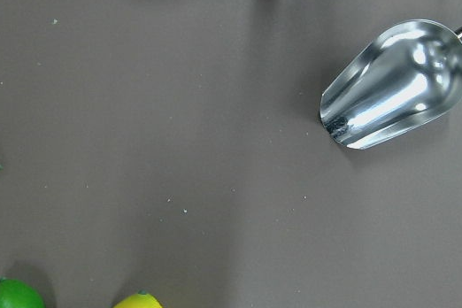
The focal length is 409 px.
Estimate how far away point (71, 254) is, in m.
0.393
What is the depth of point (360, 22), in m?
0.439
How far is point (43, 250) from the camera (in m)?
0.394
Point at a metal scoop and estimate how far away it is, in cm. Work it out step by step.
Pixel: (400, 85)
Opposite edges: (415, 19), (453, 104)
Apparent size = √((453 - 415)² + (104 - 19)²) = 93 px
Physical size ≈ 8.9 cm
Distance from the camera = focal length · physical size / apparent size = 409 · 8.9 / 93 = 39.1 cm
